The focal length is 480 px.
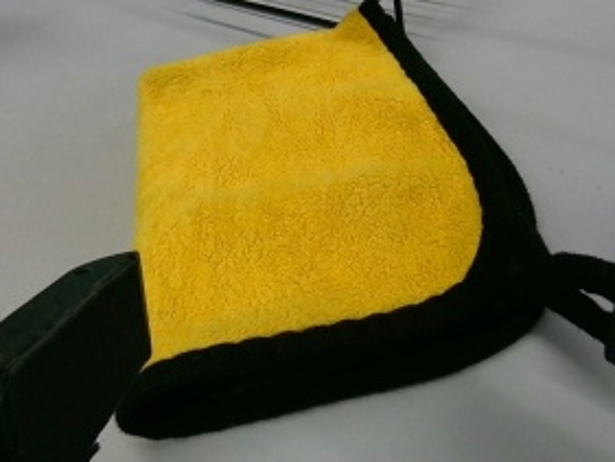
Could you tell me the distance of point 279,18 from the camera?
12.93 inches

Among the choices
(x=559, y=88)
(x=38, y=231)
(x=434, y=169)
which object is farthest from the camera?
(x=38, y=231)

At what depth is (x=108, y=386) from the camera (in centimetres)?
7.9

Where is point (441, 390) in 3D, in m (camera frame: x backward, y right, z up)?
(-0.142, 0.041, -0.049)

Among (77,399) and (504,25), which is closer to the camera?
(77,399)

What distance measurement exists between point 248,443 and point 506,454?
75 mm

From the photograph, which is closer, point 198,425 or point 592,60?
point 198,425

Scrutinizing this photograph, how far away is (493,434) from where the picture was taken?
0.130 meters

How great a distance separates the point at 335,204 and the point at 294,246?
22 mm

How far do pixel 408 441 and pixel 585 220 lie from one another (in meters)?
0.102

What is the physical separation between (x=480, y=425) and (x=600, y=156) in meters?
0.121

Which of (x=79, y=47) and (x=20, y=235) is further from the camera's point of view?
(x=79, y=47)

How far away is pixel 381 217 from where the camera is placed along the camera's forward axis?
17.1cm

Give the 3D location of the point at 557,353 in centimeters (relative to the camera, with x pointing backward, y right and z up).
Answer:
(-14.0, 7.6, -3.7)

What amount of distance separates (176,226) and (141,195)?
0.110 ft

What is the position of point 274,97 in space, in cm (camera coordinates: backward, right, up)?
(-23.6, -1.6, 6.6)

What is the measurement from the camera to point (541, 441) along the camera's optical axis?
0.126m

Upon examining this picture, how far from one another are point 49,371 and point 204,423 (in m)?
0.096

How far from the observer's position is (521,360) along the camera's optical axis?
0.142m

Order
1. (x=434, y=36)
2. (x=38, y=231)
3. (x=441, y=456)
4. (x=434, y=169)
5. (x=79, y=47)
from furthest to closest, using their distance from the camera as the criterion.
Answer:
(x=79, y=47), (x=434, y=36), (x=38, y=231), (x=434, y=169), (x=441, y=456)

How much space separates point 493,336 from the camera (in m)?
0.146

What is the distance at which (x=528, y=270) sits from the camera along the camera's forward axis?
0.149m

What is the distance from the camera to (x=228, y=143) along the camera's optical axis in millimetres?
224
